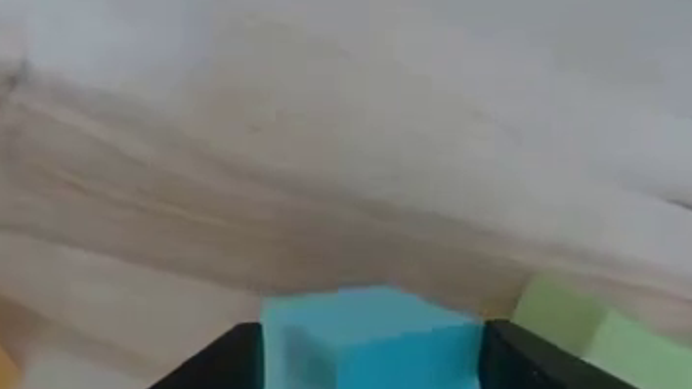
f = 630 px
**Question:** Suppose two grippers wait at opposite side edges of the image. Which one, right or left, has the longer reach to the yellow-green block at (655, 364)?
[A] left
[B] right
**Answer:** A

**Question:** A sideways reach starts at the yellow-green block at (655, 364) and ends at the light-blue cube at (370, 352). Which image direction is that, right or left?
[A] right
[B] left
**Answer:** B

